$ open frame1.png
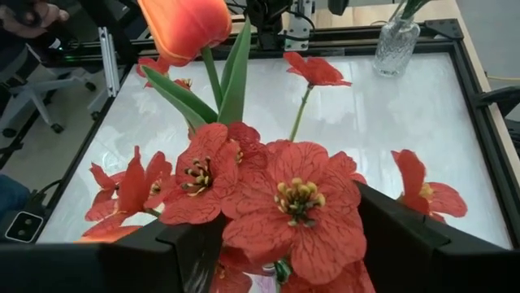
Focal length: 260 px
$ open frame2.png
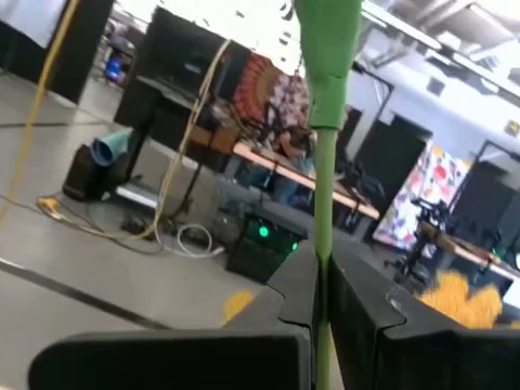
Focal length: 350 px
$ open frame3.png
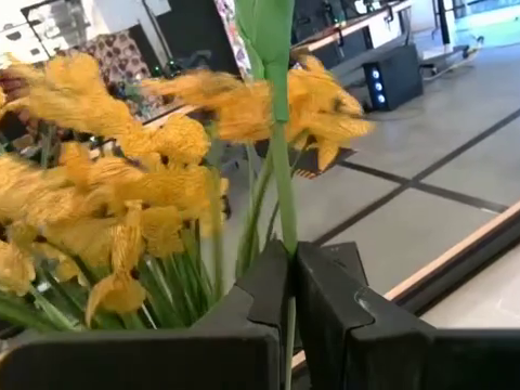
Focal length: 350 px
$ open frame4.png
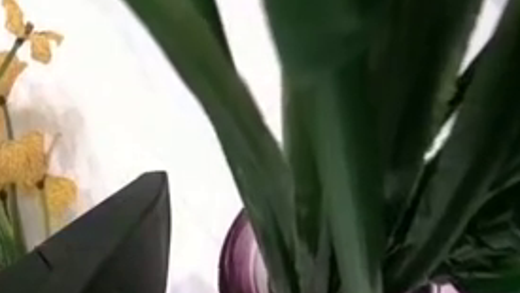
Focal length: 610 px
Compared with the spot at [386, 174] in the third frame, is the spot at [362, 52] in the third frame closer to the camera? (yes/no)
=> no
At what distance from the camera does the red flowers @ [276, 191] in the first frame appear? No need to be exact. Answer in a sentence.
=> The distance between the camera and the red flowers @ [276, 191] in the first frame comes out to 7 centimeters.
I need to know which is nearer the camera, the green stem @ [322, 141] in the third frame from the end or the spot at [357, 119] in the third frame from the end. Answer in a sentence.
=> Checking the green stem @ [322, 141] in the third frame from the end against the spot at [357, 119] in the third frame from the end, the one with less depth is the green stem @ [322, 141] in the third frame from the end.
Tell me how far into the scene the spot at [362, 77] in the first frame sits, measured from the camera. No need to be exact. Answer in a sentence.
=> The spot at [362, 77] in the first frame is at a depth of 53 centimeters.
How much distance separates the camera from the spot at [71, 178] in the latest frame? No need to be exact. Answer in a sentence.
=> Measured from the camera, the spot at [71, 178] in the latest frame is 25 centimeters away.
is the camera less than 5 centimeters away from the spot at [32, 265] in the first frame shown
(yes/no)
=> yes
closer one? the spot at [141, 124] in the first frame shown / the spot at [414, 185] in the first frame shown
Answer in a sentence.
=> The nearer to the camera, of the spot at [141, 124] in the first frame shown and the spot at [414, 185] in the first frame shown, is the spot at [414, 185] in the first frame shown.
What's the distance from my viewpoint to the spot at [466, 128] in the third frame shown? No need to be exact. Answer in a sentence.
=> Relative to the camera, the spot at [466, 128] in the third frame shown sits at a depth of 238 centimeters.
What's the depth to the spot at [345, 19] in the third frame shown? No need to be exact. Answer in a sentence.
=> The camera depth at the spot at [345, 19] in the third frame shown is 326 centimeters.
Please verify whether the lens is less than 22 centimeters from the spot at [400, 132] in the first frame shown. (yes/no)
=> no
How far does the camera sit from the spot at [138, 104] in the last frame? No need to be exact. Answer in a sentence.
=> Measured from the camera, the spot at [138, 104] in the last frame is 27 centimeters away.
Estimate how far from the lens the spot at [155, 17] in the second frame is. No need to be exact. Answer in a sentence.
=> In camera coordinates, the spot at [155, 17] in the second frame has a depth of 281 centimeters.
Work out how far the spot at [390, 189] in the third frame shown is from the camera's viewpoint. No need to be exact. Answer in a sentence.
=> Looking through the camera, the spot at [390, 189] in the third frame shown is about 207 centimeters away.
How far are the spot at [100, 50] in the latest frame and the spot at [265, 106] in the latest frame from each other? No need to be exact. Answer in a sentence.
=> In the real scene, the spot at [100, 50] in the latest frame and the spot at [265, 106] in the latest frame are separated by 8 centimeters, point to point.
